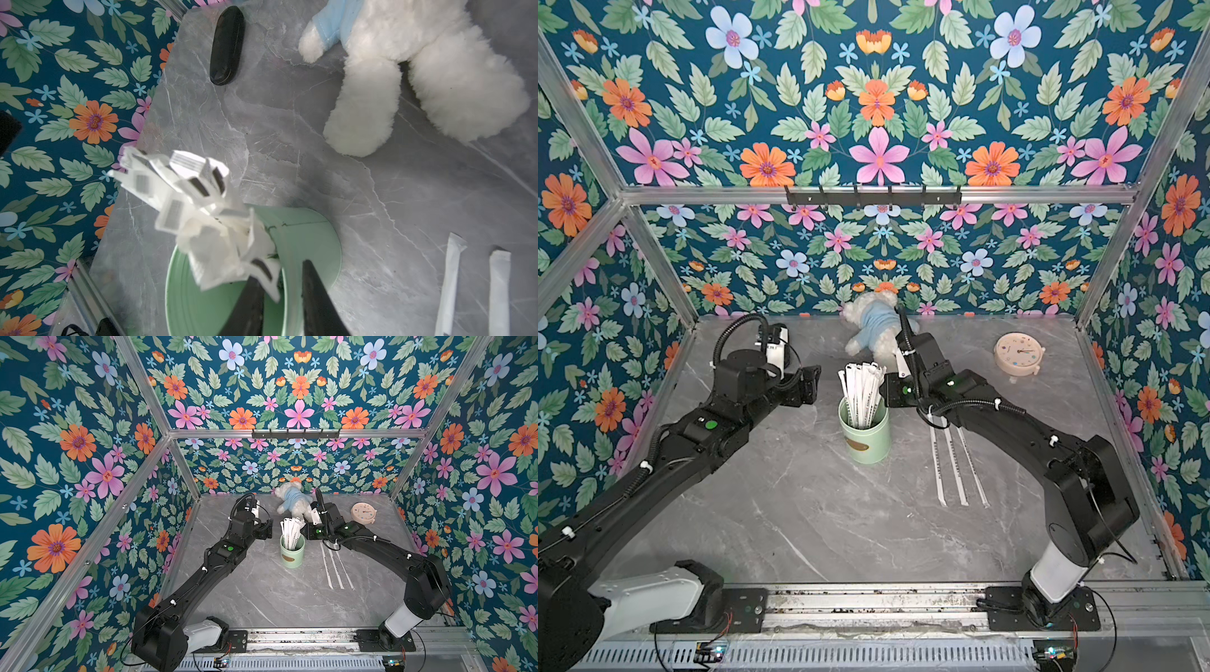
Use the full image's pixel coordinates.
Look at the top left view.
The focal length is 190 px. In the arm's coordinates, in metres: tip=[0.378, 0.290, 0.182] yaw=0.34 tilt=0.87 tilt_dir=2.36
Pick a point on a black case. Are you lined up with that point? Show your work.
Black case: at (227, 43)
Spot straight below the gripper: (293, 265)
Gap right in the image ≈ -0.173 m
Gap up in the image ≈ 0.333 m
Image right, in the arm's axes = (cos(yaw), sin(yaw)) = (cos(0.34), sin(0.34)) = (0.943, 0.333)
Image up, in the arm's axes = (-sin(yaw), cos(yaw)) = (-0.333, 0.943)
Move = gap right * image right + gap up * image up = -0.173 * (0.943, 0.333) + 0.333 * (-0.333, 0.943) = (-0.274, 0.256) m
Target = tip + move = (0.378, 0.290) + (-0.274, 0.256) = (0.104, 0.546) m
Length of the move = sqrt((-0.274)^2 + 0.256^2) = 0.375 m
Lined up (within 0.02 m)? 0.375 >= 0.02, so no
